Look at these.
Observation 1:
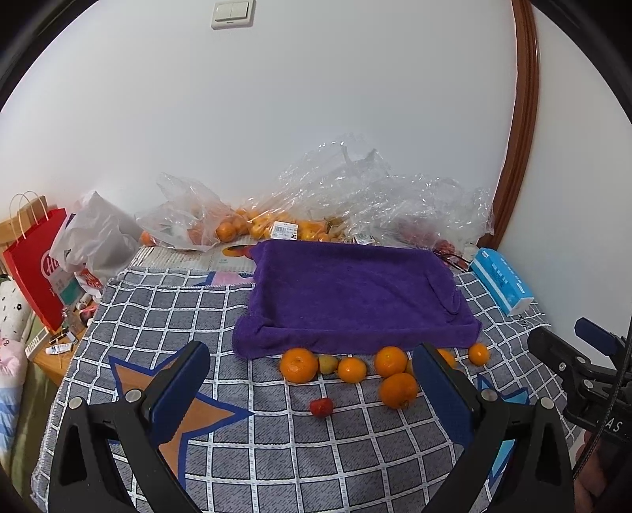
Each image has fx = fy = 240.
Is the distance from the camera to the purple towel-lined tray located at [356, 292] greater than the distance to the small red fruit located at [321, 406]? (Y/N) Y.
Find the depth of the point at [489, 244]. 25.1in.
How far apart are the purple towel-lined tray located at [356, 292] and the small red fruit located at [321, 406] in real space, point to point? It comes to 8.1in.
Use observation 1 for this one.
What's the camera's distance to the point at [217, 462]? Estimated at 6.5in.
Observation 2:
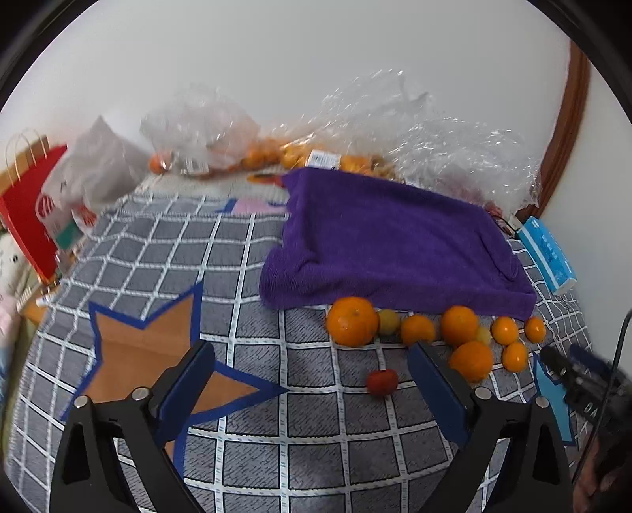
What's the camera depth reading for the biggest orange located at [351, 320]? Roughly 7.1in.
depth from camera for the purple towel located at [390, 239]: Around 11.5in.
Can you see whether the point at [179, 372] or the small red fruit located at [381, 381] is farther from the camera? That would be the small red fruit located at [381, 381].
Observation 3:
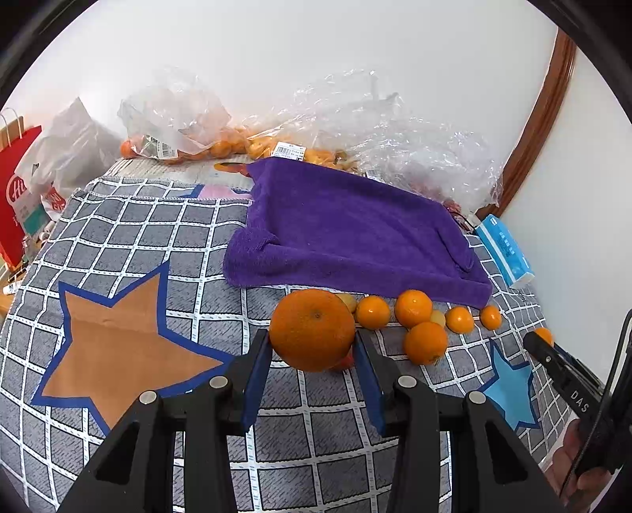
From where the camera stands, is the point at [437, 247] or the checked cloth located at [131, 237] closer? It's the checked cloth located at [131, 237].
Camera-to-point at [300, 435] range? Around 5.5in.
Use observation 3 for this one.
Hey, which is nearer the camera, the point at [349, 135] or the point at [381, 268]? Looks like the point at [381, 268].
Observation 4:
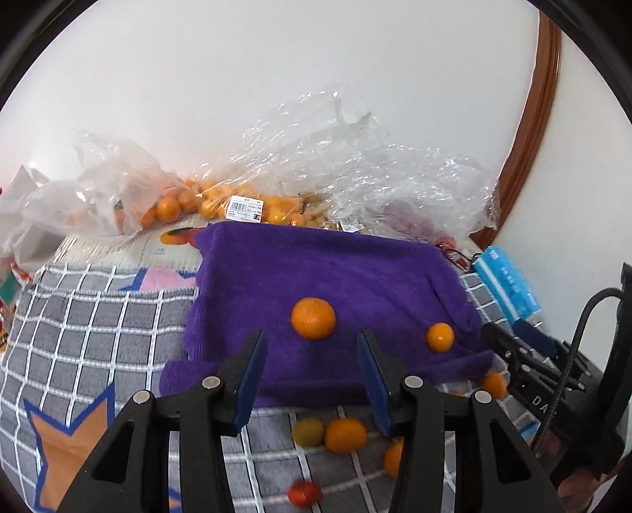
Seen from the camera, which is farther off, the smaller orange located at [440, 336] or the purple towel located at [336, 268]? The purple towel is further away.
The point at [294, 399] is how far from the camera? The depth is 6.6in.
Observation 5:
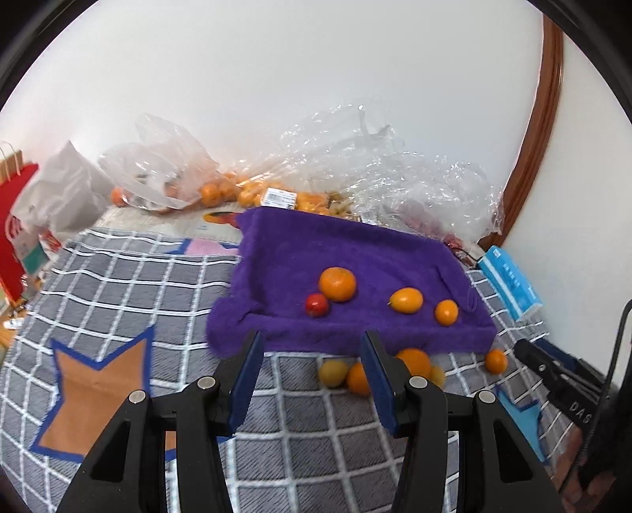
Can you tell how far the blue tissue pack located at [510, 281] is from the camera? Estimated at 13.7in.
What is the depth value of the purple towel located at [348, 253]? 14.1in, roughly.
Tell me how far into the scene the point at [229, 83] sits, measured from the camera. The camera is 12.8in from the point at [229, 83].
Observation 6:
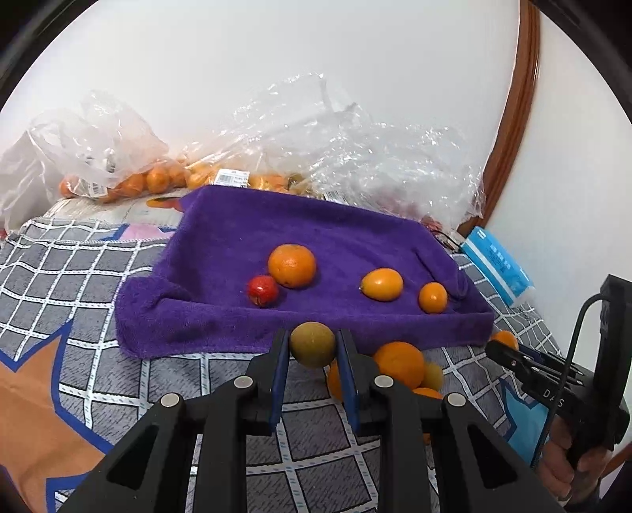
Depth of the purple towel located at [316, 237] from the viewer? Close to 11.8in.
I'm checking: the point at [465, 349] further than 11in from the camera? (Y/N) N.
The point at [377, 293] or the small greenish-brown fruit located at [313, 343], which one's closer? The small greenish-brown fruit located at [313, 343] is in front.
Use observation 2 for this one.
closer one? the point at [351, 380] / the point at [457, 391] Going with the point at [457, 391].
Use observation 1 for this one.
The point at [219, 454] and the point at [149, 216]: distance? ~13.1in
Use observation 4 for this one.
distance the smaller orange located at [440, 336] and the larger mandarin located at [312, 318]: Around 5.8in, point to point.
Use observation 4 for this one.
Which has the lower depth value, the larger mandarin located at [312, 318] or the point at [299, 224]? I'd say the larger mandarin located at [312, 318].
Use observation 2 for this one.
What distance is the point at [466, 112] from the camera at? Estimated at 14.2in.
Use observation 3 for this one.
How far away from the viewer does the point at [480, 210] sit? Maybe 24.9in.
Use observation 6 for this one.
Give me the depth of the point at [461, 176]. Maybe 17.2in.
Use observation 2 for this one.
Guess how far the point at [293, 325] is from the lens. The point at [293, 325] sits about 7.8in away.
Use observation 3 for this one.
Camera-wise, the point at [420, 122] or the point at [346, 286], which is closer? Going with the point at [346, 286].
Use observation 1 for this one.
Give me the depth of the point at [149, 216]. The point at [149, 216] sits about 12.0in away.
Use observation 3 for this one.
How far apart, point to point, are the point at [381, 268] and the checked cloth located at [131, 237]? Straight line: 10.6in.
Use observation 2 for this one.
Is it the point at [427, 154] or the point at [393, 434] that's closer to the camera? The point at [393, 434] is closer to the camera.
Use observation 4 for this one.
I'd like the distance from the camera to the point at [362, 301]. I'd say 11.2in.
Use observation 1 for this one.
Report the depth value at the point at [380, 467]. 6.9in from the camera.
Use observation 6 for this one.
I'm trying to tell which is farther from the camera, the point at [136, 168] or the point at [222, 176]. That's the point at [222, 176].
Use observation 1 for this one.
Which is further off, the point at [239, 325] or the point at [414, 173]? It's the point at [414, 173].
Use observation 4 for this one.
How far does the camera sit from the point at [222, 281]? About 9.2in.
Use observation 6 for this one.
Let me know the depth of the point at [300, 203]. Close to 12.2in.
